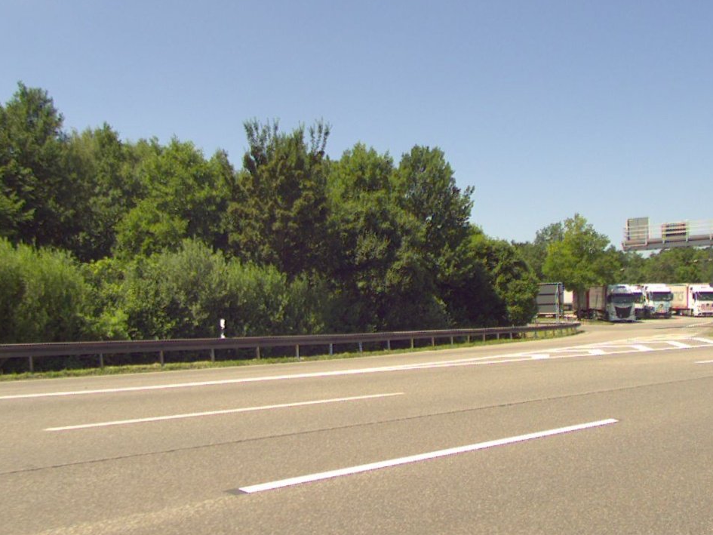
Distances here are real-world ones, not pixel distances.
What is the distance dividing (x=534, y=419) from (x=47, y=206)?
1398 inches

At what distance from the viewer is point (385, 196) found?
40069mm

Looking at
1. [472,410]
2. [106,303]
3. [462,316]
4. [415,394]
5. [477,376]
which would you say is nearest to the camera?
[472,410]

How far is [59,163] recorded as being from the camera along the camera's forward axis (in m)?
42.8

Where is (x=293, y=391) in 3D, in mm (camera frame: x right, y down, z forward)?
(-1101, 2052, 12769)

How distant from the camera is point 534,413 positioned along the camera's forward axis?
10367 millimetres

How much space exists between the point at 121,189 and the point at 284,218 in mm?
17822

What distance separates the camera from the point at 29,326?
75.7 feet

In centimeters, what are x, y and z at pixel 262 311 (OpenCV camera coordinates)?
(-399, 178, 3145)

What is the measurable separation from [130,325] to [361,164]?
66.7 ft

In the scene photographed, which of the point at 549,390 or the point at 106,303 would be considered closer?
the point at 549,390

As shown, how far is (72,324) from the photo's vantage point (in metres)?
24.6

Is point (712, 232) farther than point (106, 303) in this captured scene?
Yes

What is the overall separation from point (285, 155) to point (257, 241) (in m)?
3.93

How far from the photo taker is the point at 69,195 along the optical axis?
43.3 metres

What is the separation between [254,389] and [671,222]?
50810mm

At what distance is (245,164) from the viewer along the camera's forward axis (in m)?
33.2

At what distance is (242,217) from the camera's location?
3558 cm

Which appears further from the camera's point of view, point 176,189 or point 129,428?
point 176,189

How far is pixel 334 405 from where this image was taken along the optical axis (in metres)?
10.8

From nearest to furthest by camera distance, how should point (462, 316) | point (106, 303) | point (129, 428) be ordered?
point (129, 428) < point (106, 303) < point (462, 316)

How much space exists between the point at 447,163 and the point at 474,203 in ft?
9.74

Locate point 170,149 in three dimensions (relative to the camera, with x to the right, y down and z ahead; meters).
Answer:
(-8.94, -5.43, 35.61)
